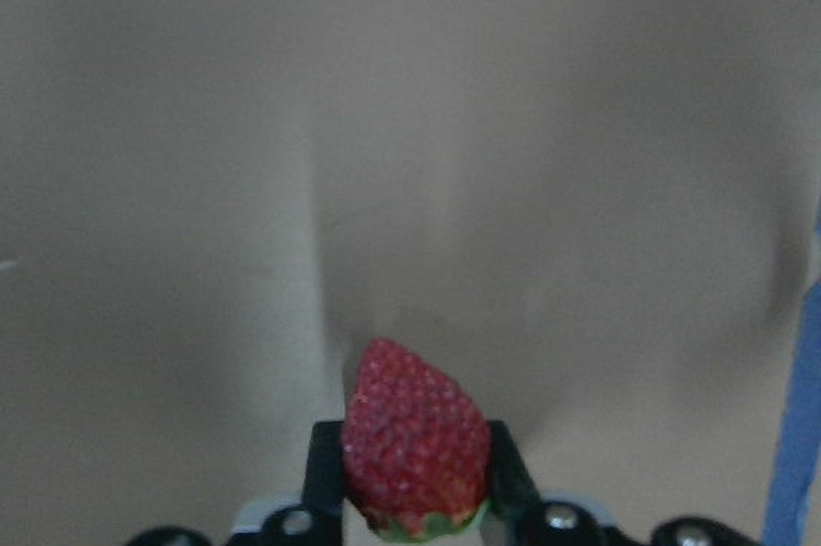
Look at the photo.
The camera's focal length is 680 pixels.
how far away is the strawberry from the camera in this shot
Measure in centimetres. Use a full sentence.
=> Measured from the camera, the strawberry is 12.8 cm away.
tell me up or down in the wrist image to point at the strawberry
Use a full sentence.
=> Going by the hand-eye camera, the hand must shift toward the strawberry up.
